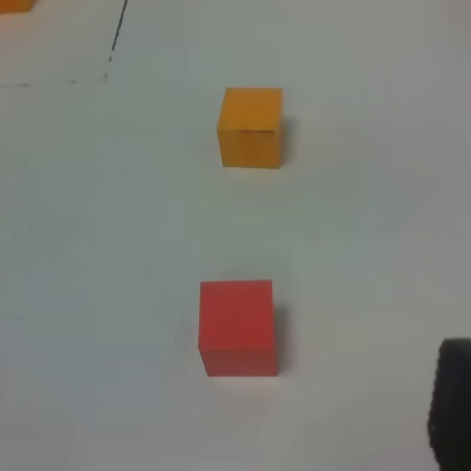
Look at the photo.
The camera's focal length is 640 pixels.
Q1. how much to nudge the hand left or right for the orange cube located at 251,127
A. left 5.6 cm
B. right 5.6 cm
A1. B. right 5.6 cm

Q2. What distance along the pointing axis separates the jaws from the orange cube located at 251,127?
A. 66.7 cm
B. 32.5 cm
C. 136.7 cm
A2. B. 32.5 cm

